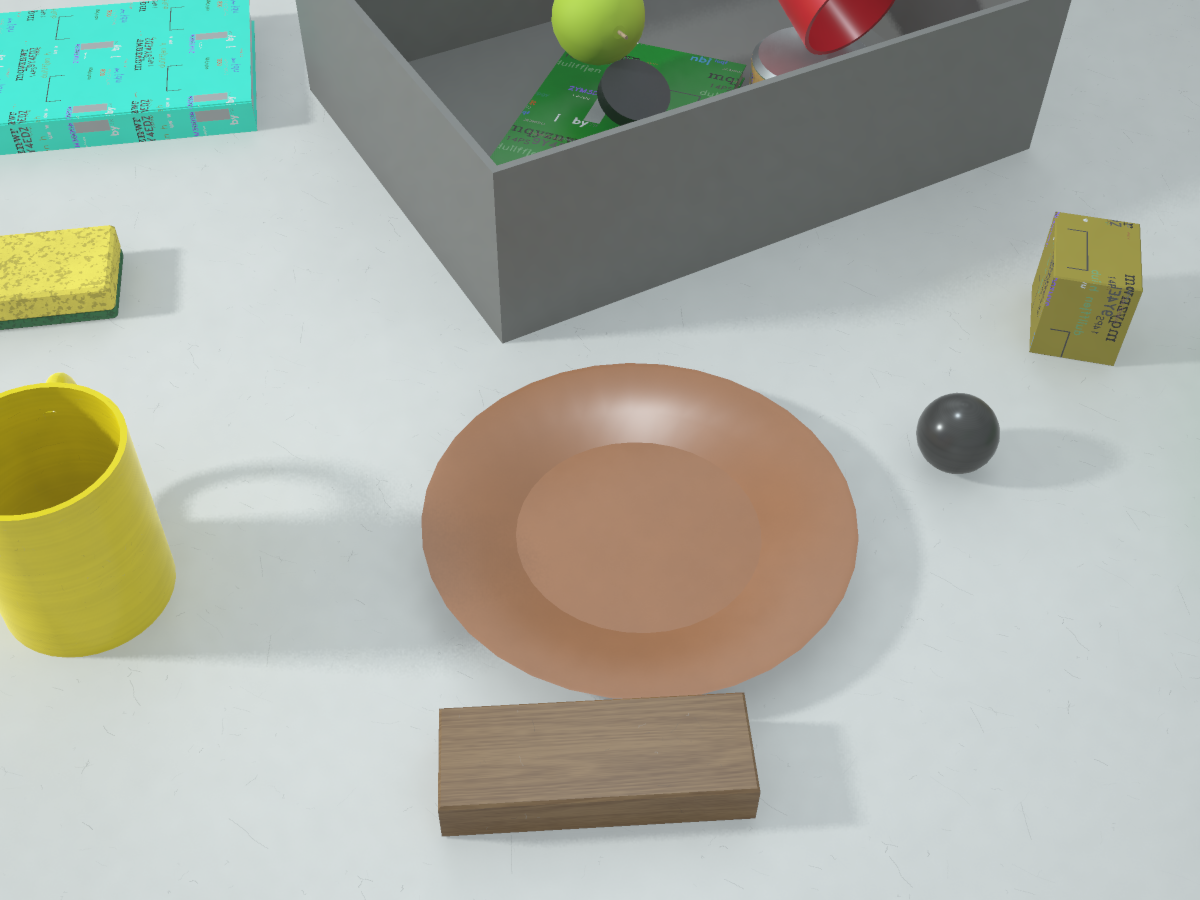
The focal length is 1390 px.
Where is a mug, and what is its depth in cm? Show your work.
Pixel: (84, 543)
Edges: (87, 387), (87, 655)
Size in the image = 655 - 387 = 268 px
Actual size ≈ 12.7 cm
Distance = focal length * actual size / size in the image = 1390 * 12.7 / 268 = 65.9 cm
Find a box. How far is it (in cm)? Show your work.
Pixel: (1086, 288)
Edges: (1076, 359), (1098, 218)
Size in the image = sqrt((1098 - 1076)^2 + (359 - 218)^2) = 143 px
Actual size ≈ 8.1 cm
Distance = focal length * actual size / size in the image = 1390 * 8.1 / 143 = 78.7 cm
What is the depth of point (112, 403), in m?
0.627
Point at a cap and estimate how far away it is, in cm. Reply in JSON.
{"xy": [632, 91], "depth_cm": 92.0}
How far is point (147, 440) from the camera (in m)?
0.749
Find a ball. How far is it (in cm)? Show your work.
Pixel: (958, 433)
Edges: (916, 433), (999, 433)
Size in the image = 999 - 916 = 83 px
Actual size ≈ 4.2 cm
Distance = focal length * actual size / size in the image = 1390 * 4.2 / 83 = 70.3 cm
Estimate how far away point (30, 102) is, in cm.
92.4
